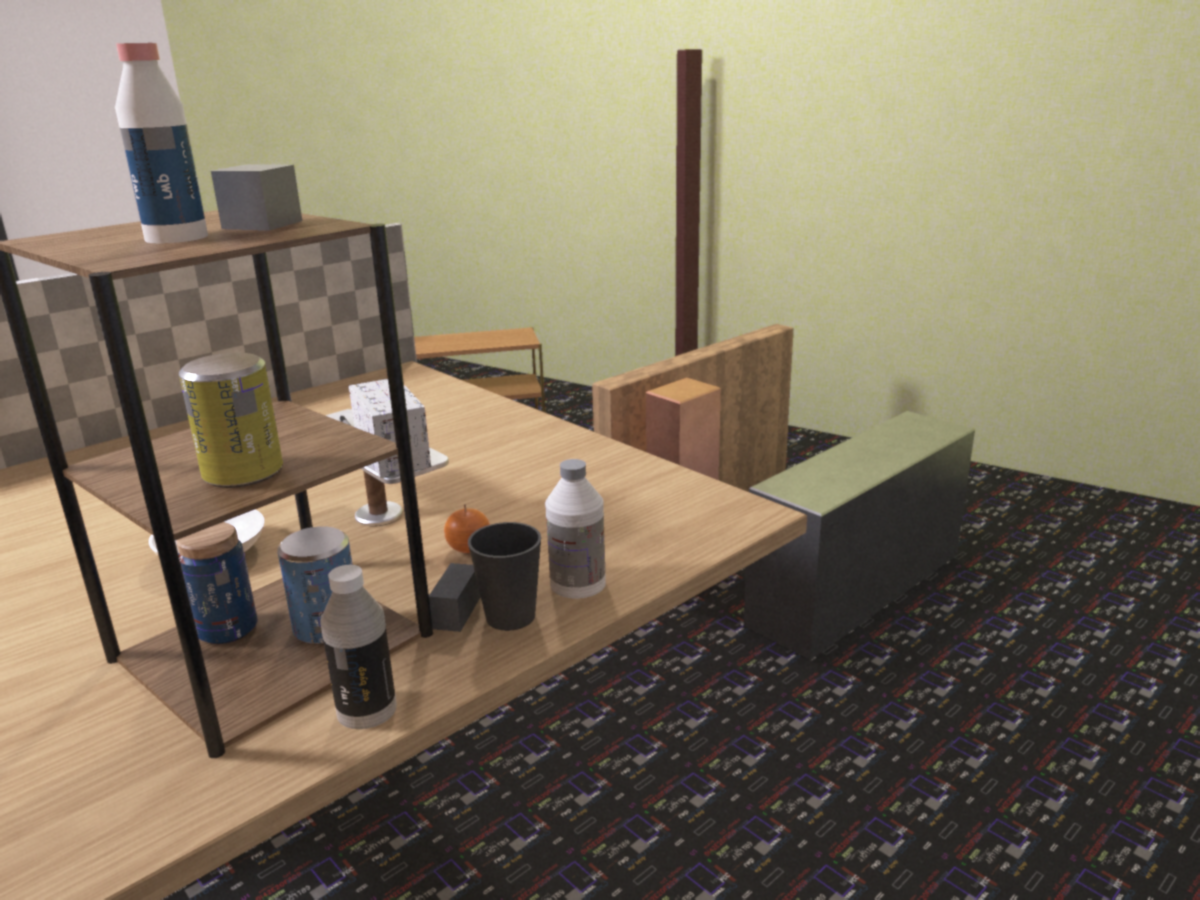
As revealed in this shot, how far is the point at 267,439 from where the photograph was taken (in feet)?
2.794

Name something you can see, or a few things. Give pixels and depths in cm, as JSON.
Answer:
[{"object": "jar", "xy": [218, 584], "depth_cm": 97.0}]

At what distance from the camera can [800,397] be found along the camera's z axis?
12.419 ft

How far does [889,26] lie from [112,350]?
3.095m

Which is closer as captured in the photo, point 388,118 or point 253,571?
point 253,571

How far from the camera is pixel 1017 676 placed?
228.8 centimetres

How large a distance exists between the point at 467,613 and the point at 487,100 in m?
3.590

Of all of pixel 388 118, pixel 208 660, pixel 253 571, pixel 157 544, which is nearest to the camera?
pixel 157 544

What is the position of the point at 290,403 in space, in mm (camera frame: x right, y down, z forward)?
(-357, -54, 1057)

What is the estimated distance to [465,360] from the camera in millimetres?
4793

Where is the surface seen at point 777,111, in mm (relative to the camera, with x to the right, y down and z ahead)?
(664, -1267, 3430)

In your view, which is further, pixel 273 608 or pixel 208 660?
pixel 273 608

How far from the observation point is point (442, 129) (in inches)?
171.20

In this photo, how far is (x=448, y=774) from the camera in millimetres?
2028

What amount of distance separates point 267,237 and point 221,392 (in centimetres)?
14.2

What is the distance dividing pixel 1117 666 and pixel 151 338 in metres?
2.325

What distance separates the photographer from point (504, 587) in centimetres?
99.1

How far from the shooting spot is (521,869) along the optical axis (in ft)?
5.858
